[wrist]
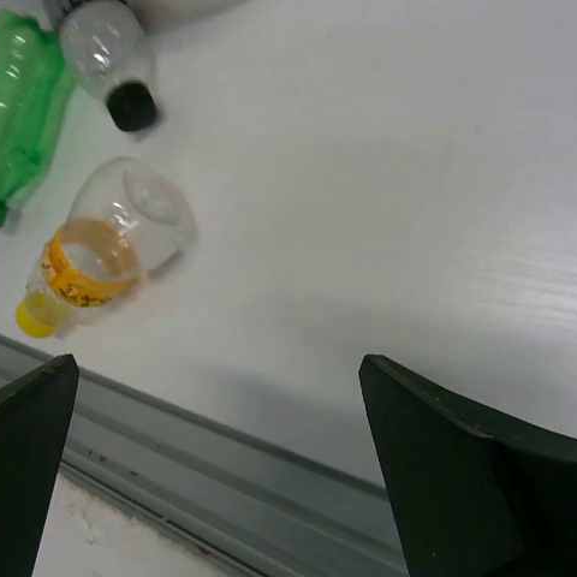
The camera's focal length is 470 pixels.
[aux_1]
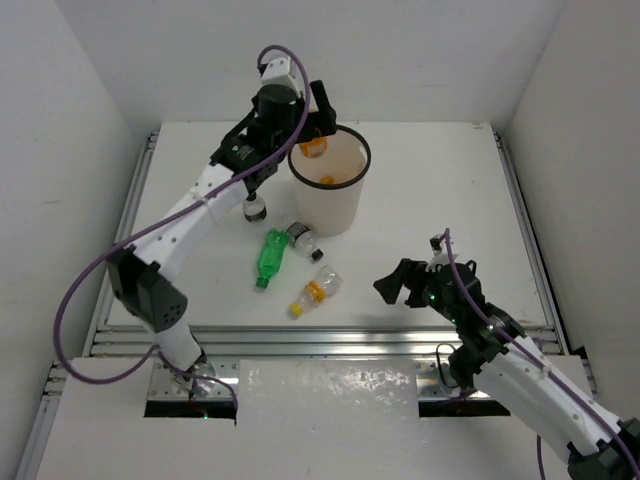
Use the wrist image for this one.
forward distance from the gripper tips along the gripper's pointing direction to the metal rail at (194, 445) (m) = 0.04
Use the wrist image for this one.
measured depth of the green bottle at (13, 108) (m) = 0.35
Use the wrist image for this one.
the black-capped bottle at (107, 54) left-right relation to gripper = left
